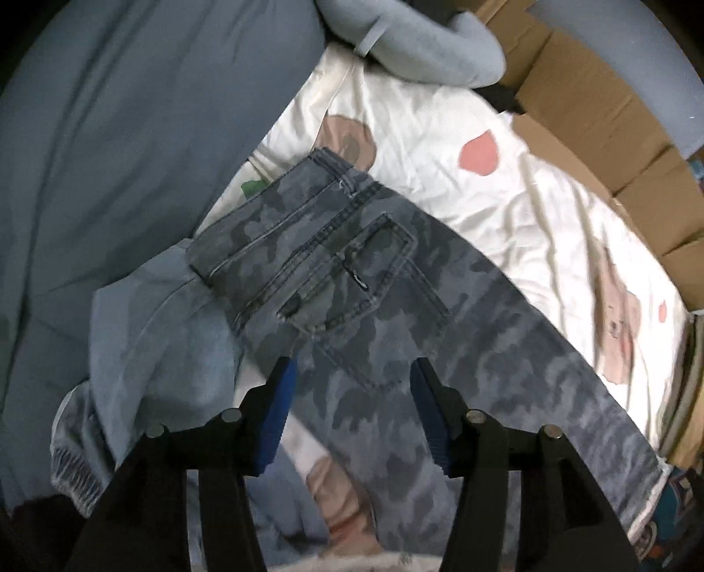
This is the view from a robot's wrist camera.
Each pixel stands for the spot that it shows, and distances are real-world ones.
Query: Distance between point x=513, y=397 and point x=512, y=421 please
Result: roughly 2.9cm
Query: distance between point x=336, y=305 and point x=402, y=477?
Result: Approximately 18.5cm.
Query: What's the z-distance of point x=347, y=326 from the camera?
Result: About 24.2cm from the camera.
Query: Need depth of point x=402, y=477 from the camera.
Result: About 22.1cm from the camera.
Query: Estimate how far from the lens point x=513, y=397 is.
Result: Maybe 24.4cm.
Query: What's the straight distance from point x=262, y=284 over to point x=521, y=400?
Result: Roughly 29.9cm.
